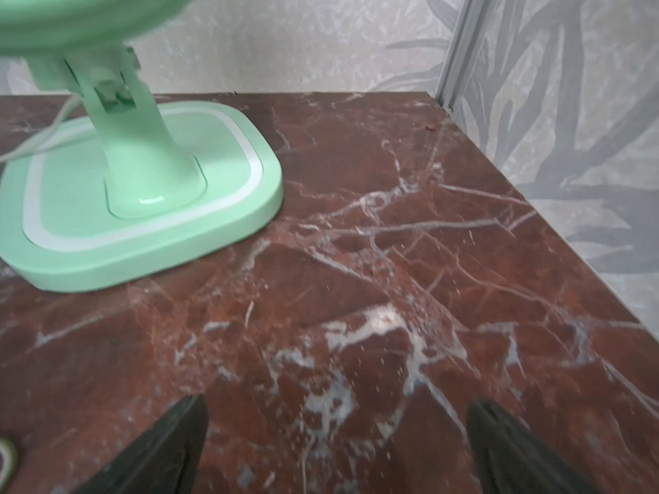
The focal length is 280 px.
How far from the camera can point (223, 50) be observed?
369 mm

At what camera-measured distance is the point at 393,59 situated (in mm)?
413

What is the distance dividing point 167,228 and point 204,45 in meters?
0.29

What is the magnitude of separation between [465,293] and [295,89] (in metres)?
0.36

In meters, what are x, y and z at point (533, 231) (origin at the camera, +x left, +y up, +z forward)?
(-0.177, 0.012, 0.237)

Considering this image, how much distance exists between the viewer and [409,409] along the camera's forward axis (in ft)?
0.48

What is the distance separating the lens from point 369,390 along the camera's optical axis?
0.15m

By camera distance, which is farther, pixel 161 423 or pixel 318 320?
pixel 318 320

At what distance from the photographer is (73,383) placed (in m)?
0.14

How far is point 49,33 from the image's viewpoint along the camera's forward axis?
8.9cm

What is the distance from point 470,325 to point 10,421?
0.812 ft

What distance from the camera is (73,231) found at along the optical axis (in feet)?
0.59

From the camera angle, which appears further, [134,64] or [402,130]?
[402,130]

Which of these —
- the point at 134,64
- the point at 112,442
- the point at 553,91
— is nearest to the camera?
the point at 112,442

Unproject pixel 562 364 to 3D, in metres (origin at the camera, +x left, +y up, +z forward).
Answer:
(-0.141, -0.066, 0.165)

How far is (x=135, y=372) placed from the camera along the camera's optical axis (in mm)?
149

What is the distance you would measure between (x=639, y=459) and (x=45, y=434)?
11.35 inches
